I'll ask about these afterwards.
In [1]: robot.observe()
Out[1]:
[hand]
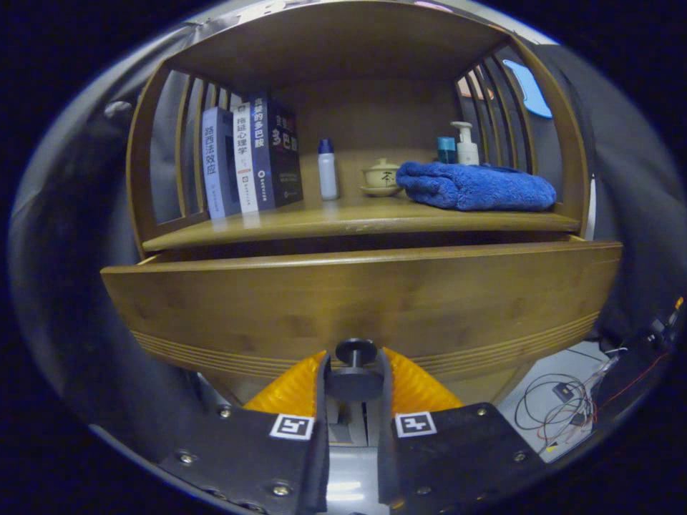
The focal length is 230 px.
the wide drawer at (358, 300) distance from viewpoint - 140 mm.
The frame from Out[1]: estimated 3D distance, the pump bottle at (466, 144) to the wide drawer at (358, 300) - 439 mm.
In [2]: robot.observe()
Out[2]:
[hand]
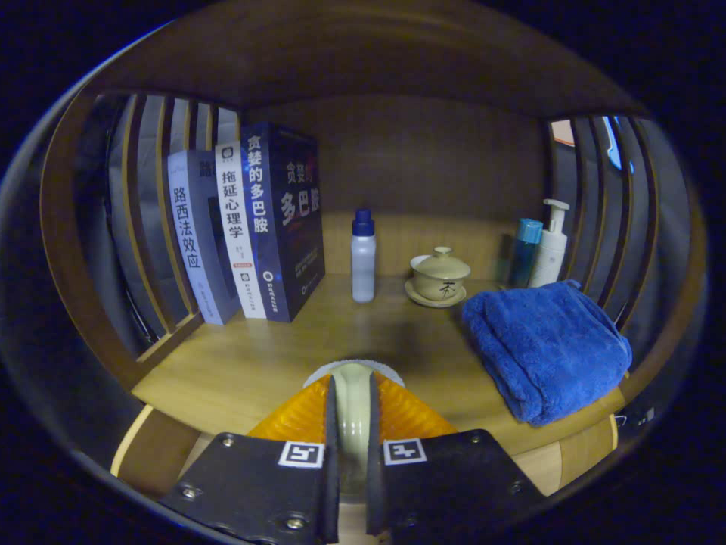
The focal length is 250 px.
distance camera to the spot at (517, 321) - 194 mm.
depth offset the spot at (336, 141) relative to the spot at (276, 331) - 70 mm.
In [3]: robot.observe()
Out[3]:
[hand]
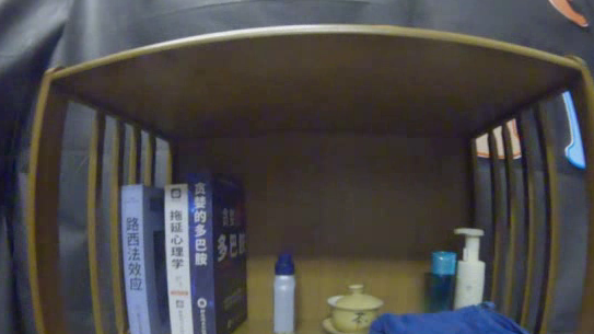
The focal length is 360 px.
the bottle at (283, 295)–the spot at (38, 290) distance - 332 mm.
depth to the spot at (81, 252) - 594 mm.
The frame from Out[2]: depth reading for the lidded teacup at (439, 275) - 298 mm.
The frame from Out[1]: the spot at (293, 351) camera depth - 157 mm.
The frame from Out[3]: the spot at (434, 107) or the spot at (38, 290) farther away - The spot at (434, 107).
